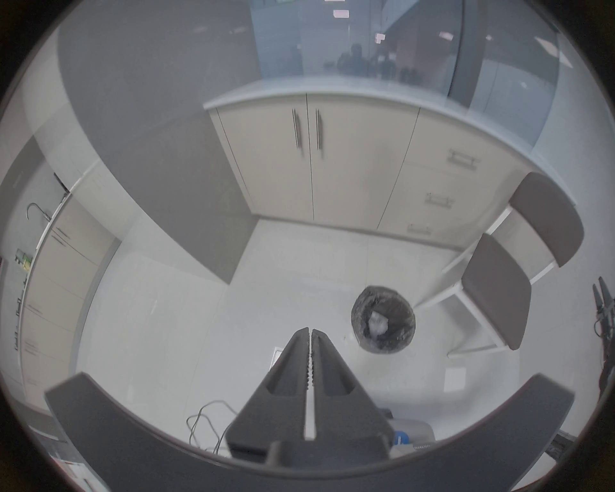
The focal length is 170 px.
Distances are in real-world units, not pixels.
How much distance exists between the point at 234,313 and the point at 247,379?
1.153ft

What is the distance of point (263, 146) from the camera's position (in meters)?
0.630

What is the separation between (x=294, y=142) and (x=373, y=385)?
44.14 inches

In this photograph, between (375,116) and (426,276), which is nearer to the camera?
(375,116)

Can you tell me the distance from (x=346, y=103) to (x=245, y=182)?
0.622m

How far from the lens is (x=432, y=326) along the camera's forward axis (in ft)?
2.331

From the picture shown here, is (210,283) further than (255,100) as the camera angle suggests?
Yes

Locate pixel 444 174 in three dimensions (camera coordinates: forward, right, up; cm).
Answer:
(52.3, 55.8, 29.4)

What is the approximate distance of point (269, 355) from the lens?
27.90 inches

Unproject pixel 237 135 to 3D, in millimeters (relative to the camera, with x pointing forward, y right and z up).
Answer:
(593, -299, 473)

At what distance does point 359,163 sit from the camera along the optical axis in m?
0.610

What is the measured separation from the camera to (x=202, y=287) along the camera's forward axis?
91.7cm

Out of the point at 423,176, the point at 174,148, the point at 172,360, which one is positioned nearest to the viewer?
the point at 174,148

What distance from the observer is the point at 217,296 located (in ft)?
2.892

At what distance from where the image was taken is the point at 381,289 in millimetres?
627

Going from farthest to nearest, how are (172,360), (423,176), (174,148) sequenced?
(172,360) → (423,176) → (174,148)

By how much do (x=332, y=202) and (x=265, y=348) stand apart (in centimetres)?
80.8

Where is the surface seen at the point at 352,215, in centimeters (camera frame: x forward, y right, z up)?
(87.6, 24.7, 16.4)

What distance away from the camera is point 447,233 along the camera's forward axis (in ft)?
2.559

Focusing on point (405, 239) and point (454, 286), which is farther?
point (405, 239)

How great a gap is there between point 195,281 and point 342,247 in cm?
97.2

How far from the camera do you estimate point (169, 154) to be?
0.410 meters

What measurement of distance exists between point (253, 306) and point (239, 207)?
1.854 ft
